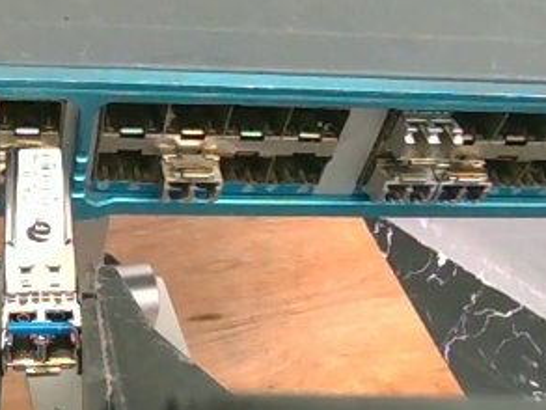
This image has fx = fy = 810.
From where the picture was taken, point [362, 110] is about 195 mm away.
Comparing point [157, 392] with point [17, 237], the nearer to the camera is point [157, 392].
When point [444, 8] and point [99, 176] are compared by distance to the camera, the closer is point [99, 176].
The z-distance from the camera to point [17, 28] is 169 mm.
The vector from point [157, 392] to point [17, 28] has a length of 111 mm.
